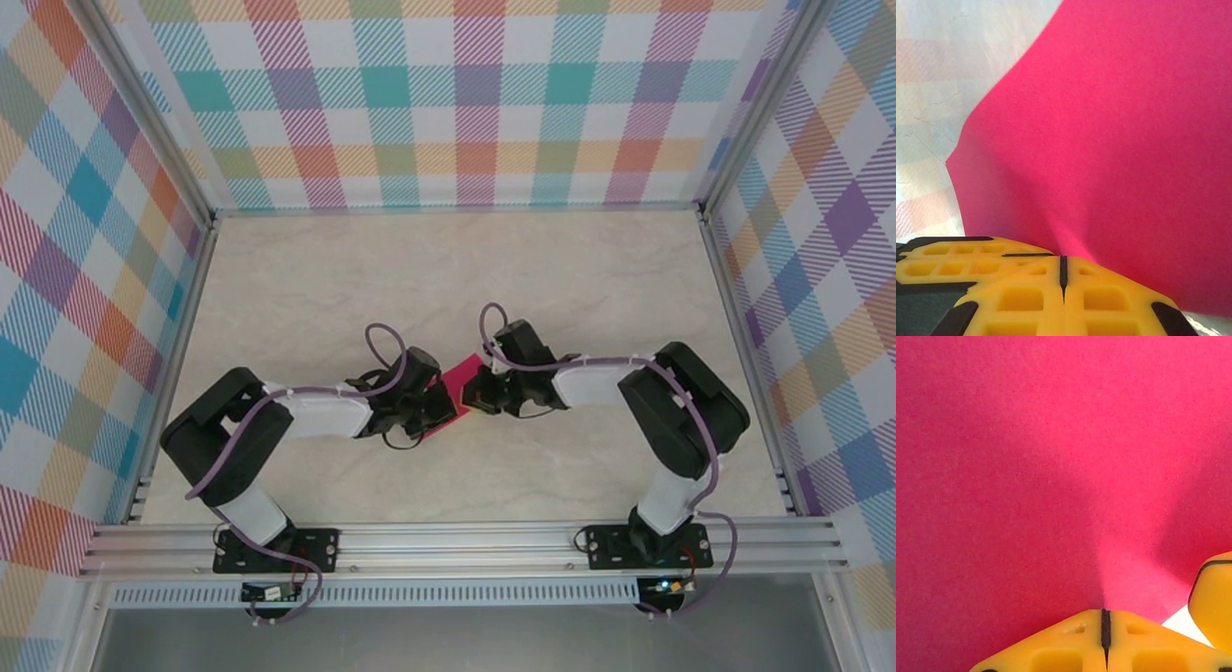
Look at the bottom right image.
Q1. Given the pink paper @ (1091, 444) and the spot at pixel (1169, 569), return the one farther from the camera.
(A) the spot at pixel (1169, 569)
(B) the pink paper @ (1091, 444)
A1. A

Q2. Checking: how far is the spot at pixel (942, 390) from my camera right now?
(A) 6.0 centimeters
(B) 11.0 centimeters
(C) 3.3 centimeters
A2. A

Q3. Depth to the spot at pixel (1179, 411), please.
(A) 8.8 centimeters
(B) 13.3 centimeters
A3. A

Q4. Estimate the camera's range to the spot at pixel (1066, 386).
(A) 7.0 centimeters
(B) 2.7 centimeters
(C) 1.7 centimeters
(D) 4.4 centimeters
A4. A

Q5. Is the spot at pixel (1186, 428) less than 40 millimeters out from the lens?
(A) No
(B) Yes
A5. A

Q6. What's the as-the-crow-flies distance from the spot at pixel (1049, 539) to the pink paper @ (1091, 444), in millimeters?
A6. 23 millimeters

